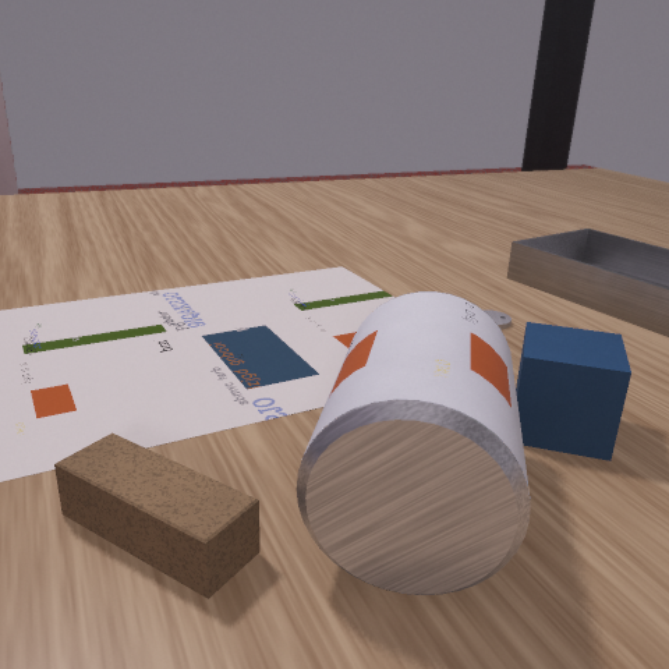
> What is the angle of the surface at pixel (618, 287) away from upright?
0°
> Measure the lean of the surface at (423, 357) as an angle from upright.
88°
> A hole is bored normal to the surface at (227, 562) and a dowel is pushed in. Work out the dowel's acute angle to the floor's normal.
90°
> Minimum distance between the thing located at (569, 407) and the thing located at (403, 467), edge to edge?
0.7 centimeters
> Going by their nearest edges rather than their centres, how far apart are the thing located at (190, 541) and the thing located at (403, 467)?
1.7 centimeters
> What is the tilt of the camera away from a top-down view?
67°
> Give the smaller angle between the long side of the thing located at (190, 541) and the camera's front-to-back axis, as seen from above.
58°
